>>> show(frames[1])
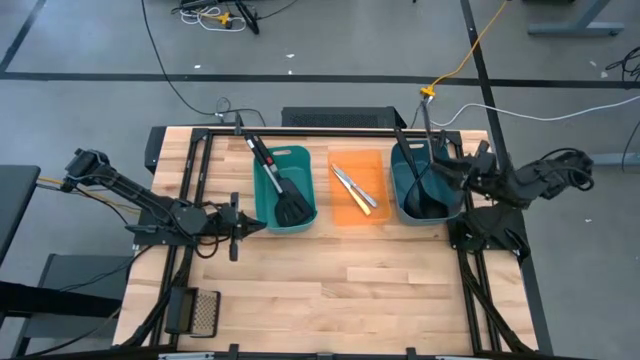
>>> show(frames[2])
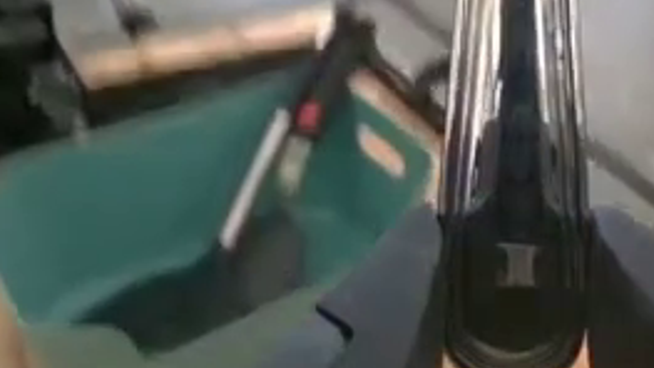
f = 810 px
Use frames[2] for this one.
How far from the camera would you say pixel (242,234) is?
60.7 cm
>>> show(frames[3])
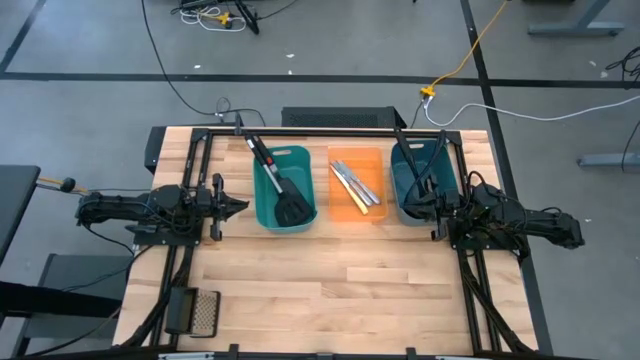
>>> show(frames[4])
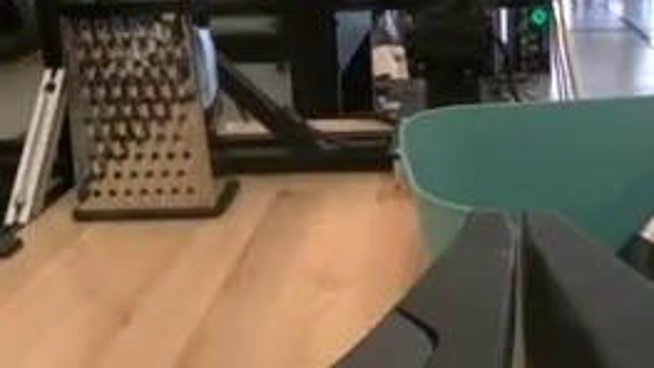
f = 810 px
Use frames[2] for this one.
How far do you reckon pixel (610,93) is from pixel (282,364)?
254.2 cm
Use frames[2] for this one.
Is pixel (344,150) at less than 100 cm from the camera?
Yep
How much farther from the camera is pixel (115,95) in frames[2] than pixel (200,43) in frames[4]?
14.9 cm
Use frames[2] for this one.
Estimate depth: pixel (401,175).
59.1 cm
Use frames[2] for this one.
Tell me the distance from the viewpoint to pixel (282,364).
6.7 cm
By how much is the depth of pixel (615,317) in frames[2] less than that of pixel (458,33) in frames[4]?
63.0 cm
